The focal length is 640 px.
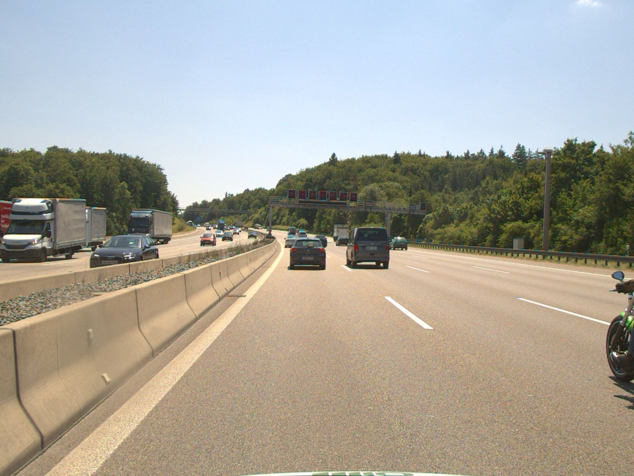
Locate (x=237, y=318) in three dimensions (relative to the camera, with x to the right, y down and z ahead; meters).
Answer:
(-1.47, 1.42, 11.89)

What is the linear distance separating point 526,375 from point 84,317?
15.5ft

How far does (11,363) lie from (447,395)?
384 centimetres

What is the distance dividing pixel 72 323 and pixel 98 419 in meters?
0.86

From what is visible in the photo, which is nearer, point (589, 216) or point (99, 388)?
point (99, 388)

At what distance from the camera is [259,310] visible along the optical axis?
13289 mm

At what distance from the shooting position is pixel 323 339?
31.3 ft

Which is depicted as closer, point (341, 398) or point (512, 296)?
point (341, 398)

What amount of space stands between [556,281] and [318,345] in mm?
16236

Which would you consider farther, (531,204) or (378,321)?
(531,204)

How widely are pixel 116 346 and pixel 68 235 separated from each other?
31.9m

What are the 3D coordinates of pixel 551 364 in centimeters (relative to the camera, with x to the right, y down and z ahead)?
(285, 146, 773)

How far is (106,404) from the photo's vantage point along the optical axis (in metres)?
5.83

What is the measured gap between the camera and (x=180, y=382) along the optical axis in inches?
262

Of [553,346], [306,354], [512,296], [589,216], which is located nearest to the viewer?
[306,354]

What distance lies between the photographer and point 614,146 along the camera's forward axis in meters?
49.8

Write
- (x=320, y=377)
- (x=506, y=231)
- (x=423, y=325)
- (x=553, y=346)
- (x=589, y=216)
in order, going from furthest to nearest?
(x=506, y=231) → (x=589, y=216) → (x=423, y=325) → (x=553, y=346) → (x=320, y=377)

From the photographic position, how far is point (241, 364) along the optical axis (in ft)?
25.1

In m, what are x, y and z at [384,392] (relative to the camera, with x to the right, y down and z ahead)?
(0.66, 1.45, 6.29)

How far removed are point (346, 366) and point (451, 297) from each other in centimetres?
920

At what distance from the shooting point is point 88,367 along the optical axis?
19.2ft

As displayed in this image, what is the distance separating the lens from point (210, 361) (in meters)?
7.80

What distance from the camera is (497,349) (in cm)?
890
